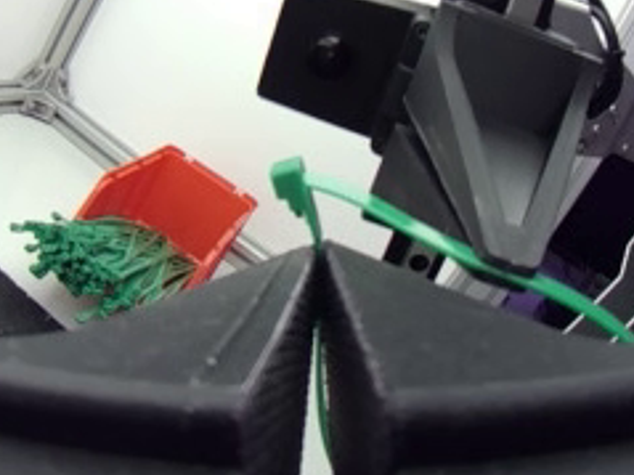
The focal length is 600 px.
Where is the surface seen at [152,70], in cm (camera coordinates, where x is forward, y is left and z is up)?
(86.9, 25.3, 24.9)

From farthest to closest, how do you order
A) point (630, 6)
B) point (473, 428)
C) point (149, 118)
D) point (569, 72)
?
point (149, 118) → point (630, 6) → point (569, 72) → point (473, 428)

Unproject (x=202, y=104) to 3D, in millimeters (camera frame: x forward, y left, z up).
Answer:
(866, 170, 194)

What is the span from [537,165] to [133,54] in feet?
2.789

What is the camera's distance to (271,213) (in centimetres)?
88.6

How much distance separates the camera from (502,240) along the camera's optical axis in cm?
10.4

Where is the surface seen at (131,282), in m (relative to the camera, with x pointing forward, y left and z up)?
(0.557, 0.175, -0.048)

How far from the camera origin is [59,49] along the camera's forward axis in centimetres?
86.0

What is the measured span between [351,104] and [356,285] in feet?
0.420

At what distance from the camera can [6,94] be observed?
800 mm

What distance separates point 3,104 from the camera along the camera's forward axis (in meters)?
0.813

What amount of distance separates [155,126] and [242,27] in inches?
8.15

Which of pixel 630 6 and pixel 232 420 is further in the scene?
pixel 630 6

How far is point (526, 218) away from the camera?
4.40 inches

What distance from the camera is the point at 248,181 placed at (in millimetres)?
883

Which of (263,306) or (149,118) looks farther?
(149,118)

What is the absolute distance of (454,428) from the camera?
42 millimetres

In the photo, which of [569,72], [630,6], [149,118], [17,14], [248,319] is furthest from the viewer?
[149,118]

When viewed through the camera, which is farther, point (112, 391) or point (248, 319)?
point (248, 319)

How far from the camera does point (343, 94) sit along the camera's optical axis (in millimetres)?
199

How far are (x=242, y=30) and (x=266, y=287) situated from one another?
0.807 metres

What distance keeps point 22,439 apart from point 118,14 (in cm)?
93.3

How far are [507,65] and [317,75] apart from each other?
0.233ft
